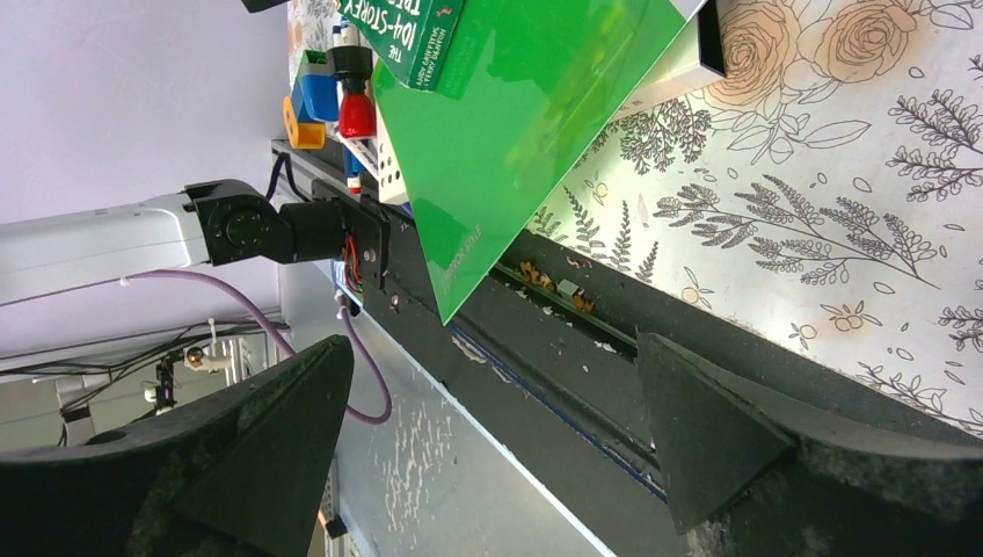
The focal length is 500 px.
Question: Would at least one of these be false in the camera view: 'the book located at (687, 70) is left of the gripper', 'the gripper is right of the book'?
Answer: yes

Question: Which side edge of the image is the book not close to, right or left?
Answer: left

